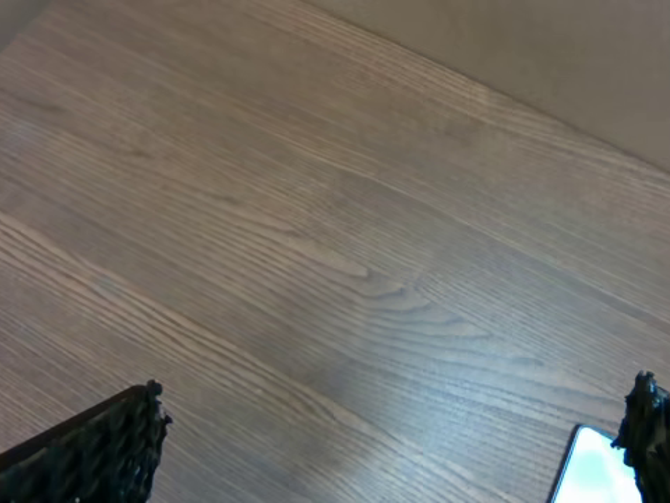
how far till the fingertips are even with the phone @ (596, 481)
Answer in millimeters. 194 mm
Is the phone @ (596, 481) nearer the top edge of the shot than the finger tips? no
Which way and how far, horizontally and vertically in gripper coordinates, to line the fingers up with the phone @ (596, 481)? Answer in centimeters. right 19.0 cm; down 27.9 cm
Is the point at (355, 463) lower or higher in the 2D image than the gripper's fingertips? lower
